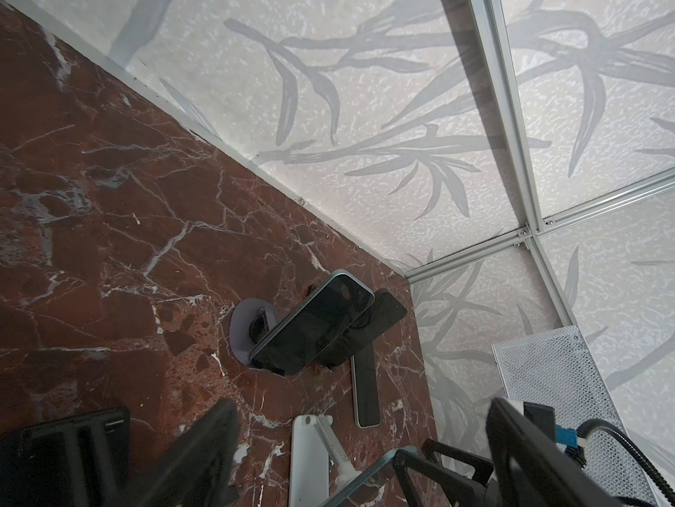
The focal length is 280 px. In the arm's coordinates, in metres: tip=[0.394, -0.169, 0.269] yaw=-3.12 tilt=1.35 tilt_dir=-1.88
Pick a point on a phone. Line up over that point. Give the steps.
Phone: at (337, 301)
Going straight down, the gripper lands at: (93, 468)
Gap right in the picture ~ 0.123 m
Gap up in the picture ~ 0.145 m
Picture right, in the arm's axes = (cos(yaw), sin(yaw)) = (cos(-3.12), sin(-3.12)) = (-1.000, -0.022)
Picture up, in the arm's axes = (-sin(yaw), cos(yaw)) = (0.022, -1.000)
Move = gap right * picture right + gap up * picture up = 0.123 * (-1.000, -0.022) + 0.145 * (0.022, -1.000) = (-0.120, -0.148) m
Target = tip + move = (0.394, -0.169) + (-0.120, -0.148) = (0.274, -0.317) m
Distance to move = sqrt((-0.120)**2 + (-0.148)**2) = 0.191 m
Lined up before moving (within 0.02 m)? 0.191 >= 0.02, so no
